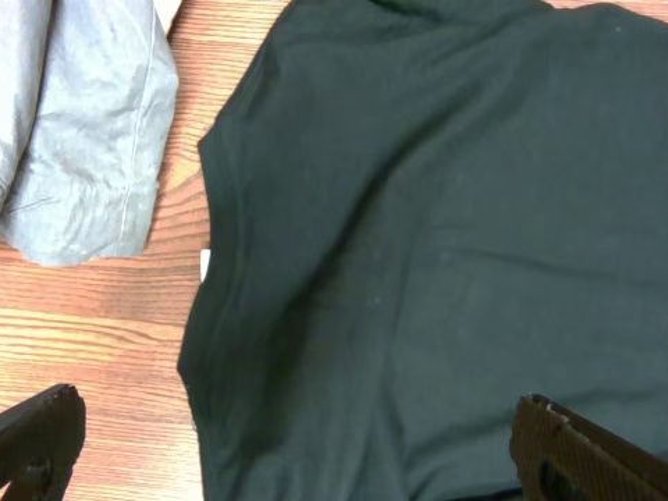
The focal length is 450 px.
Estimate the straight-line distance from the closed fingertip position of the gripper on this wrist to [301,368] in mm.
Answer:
256

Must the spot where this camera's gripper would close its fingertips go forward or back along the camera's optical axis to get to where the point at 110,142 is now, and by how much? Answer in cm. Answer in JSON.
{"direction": "forward", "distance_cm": 16.6}

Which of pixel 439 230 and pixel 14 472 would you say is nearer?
pixel 14 472

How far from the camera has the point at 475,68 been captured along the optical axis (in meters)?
0.335

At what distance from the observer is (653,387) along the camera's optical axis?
36.2cm

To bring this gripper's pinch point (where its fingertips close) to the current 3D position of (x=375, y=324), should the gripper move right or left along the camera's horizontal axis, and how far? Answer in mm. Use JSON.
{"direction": "right", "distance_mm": 38}

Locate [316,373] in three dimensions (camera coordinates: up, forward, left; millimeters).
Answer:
(-94, 345, 14)

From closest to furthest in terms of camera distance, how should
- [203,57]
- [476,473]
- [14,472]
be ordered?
[14,472]
[203,57]
[476,473]

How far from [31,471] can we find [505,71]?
1.176 ft

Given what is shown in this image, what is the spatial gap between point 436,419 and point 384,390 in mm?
46

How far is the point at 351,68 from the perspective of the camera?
0.330 m

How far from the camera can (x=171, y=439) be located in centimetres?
34.3

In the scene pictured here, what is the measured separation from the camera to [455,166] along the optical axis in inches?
13.38

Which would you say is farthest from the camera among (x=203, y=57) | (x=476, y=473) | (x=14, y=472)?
(x=476, y=473)

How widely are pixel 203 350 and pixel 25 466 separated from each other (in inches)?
10.71

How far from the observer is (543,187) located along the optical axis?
345mm

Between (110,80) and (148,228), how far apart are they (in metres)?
0.104

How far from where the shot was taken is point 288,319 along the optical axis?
1.119ft

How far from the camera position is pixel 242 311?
1.110 ft

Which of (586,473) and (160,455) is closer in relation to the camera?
(586,473)

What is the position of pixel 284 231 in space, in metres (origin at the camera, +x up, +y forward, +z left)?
(0.014, 0.336, 0.037)

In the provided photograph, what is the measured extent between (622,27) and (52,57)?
0.380 metres

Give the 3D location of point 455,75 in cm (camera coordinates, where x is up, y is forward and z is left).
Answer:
(12.7, 33.5, -8.8)

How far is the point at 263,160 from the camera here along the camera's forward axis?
0.331m

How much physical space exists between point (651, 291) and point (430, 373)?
17.7 centimetres

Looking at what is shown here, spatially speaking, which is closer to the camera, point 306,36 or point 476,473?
point 306,36

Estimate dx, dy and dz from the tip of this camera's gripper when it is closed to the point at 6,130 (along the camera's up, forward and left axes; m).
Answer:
(0.095, 0.121, 0.158)
